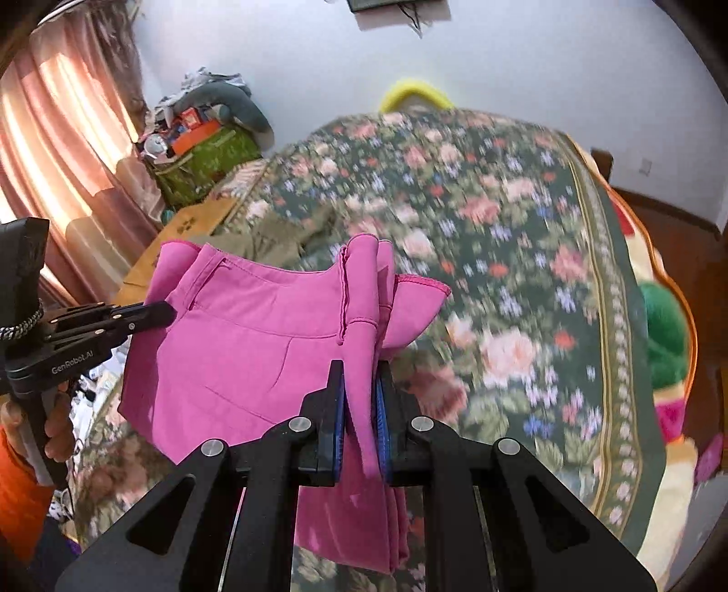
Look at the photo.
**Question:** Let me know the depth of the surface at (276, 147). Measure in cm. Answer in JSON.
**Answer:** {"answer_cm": 155.4}

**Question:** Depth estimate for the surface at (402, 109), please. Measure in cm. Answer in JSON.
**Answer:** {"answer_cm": 112.5}

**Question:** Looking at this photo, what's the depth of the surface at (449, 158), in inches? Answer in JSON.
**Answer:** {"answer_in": 18.1}

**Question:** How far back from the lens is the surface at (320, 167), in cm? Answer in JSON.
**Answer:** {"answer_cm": 57.9}

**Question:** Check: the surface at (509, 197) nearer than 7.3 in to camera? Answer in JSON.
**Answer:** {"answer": false}

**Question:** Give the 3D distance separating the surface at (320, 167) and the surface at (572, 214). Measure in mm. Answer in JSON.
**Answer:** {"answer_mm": 511}

